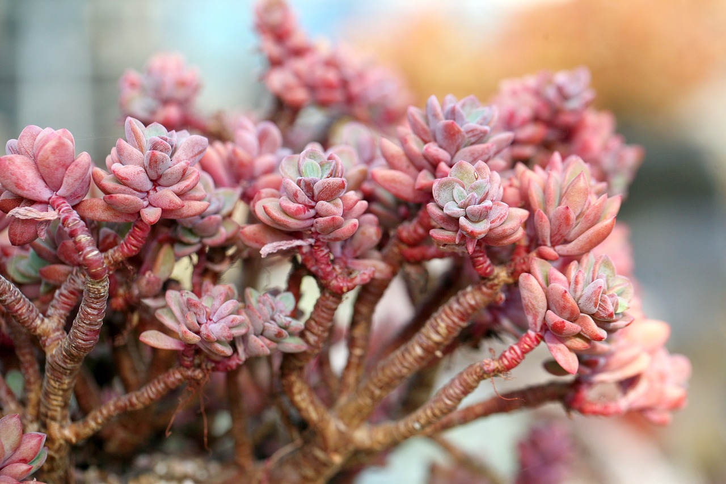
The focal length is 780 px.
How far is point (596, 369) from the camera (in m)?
0.193
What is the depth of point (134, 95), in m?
0.240
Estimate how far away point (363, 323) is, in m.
0.204
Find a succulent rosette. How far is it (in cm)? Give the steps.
Pixel: (438, 144)
Opposite edges: (378, 182), (496, 110)
Size in pixels = √((496 − 378)² + (182 − 110)²) = 138 px
Physical size ≈ 3.2 cm
Depth = focal length × physical size ÷ size in pixels = 780 × 3.2 ÷ 138 = 18.1 cm
